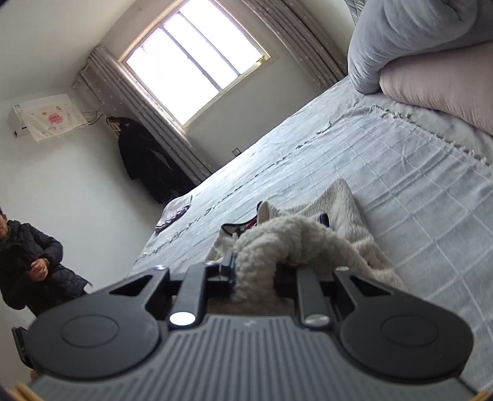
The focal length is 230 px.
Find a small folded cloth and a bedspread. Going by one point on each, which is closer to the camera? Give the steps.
Small folded cloth: at (174, 213), depth ~ 147.7 cm
Bedspread: at (401, 173), depth ~ 37.0 cm
Comparison: 37.0 < 147.7
Answer: bedspread
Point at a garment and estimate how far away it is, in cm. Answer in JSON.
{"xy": [237, 227], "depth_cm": 62.8}
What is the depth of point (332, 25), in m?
1.642
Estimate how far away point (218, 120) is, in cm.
250.1
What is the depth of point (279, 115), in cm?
240.4
